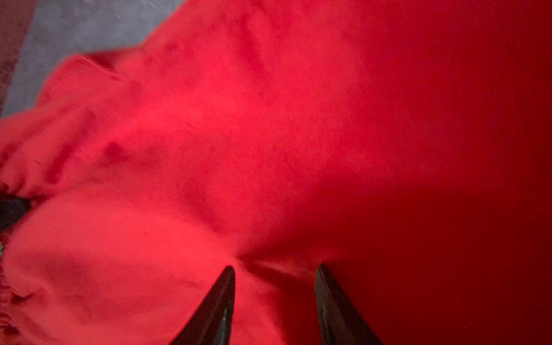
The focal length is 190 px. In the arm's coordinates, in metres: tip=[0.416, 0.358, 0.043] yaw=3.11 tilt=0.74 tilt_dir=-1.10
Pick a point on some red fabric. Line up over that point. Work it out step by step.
Red fabric: pixel (296, 134)
Where the gripper would land: (278, 273)
Offset right in the image ≈ 0.015 m
Offset up in the image ≈ 0.068 m
Image right, in the arm's axes = (cos(yaw), sin(yaw)) = (cos(3.11), sin(3.11)) = (-1.000, 0.032)
Image up, in the arm's axes = (-sin(yaw), cos(yaw)) = (-0.032, -1.000)
Move = offset right · image right + offset up · image up = 0.015 · (-1.000, 0.032) + 0.068 · (-0.032, -1.000) = (-0.017, -0.068) m
Target = tip + move = (0.416, 0.358) + (-0.017, -0.068) = (0.399, 0.290) m
Distance to move = √((-0.017)² + (-0.068)²) = 0.070 m
Lined up before moving (within 0.02 m)? 0.070 ≥ 0.02, so no
